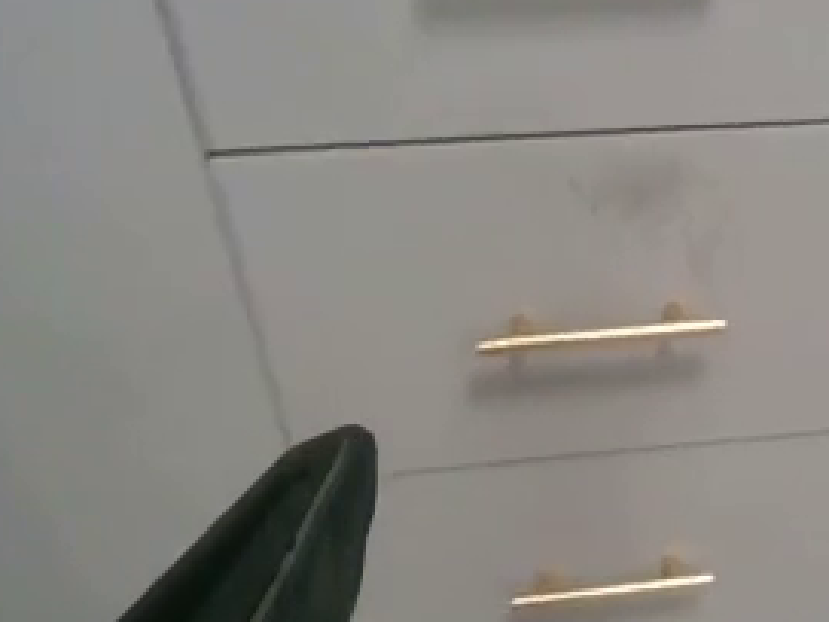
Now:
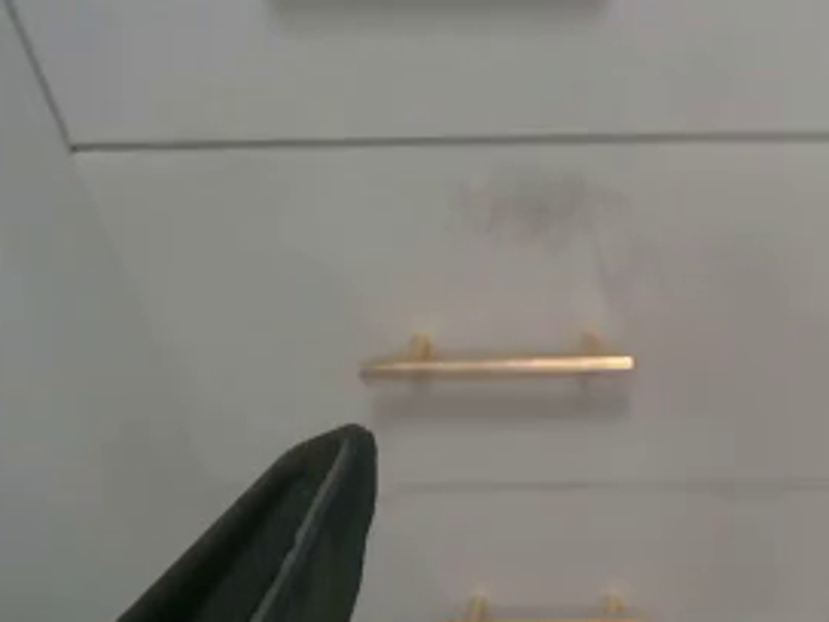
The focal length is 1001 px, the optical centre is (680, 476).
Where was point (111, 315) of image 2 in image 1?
[230, 314]
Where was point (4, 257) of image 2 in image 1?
[133, 263]
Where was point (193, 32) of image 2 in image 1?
[348, 41]
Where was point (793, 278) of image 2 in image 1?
out of view
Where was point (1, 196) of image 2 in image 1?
[141, 203]
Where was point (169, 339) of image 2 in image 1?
[283, 334]
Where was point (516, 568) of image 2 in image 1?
[584, 537]
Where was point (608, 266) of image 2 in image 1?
[692, 240]
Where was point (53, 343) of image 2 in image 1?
[168, 345]
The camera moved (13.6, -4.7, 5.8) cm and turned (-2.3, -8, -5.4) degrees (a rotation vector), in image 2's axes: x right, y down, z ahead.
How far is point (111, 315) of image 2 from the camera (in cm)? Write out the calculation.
Same point in image 1: (230, 314)
Lens distortion: small
With the camera's turn undone = (230, 314) rotated by (2.3, 8, 5.4) degrees = (404, 248)
Parallax in x = 404 - 111 = 293 px
Pixels from centre = 404 - 680 = -276 px
Depth = (focal length × move right - pixels from centre × move ahead) / parallax = (1001 × 13.6 - (-276) × 5.8) / 293 = (13613.6 - (-1600.8)) / 293 = 15214.4 / 293 = 51.9 cm
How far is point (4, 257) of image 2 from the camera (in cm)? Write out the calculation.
Same point in image 1: (133, 263)
Lens distortion: small
With the camera's turn undone = (133, 263) rotated by (2.3, 8, 5.4) degrees = (321, 193)
Parallax in x = 321 - 4 = 317 px
Pixels from centre = 321 - 680 = -359 px
Depth = (focal length × move right - pixels from centre × move ahead) / parallax = (1001 × 13.6 - (-359) × 5.8) / 317 = (13613.6 - (-2082.2)) / 317 = 15695.8 / 317 = 49.5 cm
